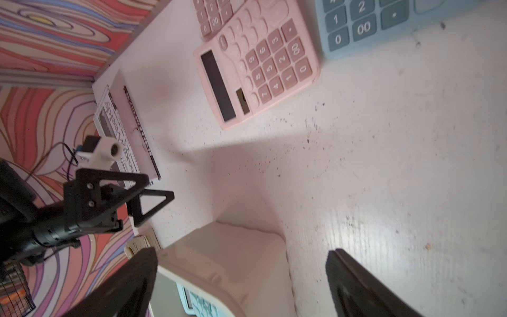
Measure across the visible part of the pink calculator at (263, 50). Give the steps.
Actual span ≈ 15.1 cm
Edges: (201, 82), (307, 29)
Span in the image = √((307 - 201)² + (82 - 29)²) = 119 px
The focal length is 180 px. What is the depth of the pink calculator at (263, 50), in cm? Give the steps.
Depth = focal length · actual span / span in the image = 180 · 15.1 / 119 = 22.8 cm
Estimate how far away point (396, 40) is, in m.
0.167
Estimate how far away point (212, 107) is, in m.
0.262
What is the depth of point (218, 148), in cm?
32.6
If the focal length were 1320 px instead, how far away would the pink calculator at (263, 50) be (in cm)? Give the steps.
Depth = focal length · actual span / span in the image = 1320 · 15.1 / 119 = 167.5 cm
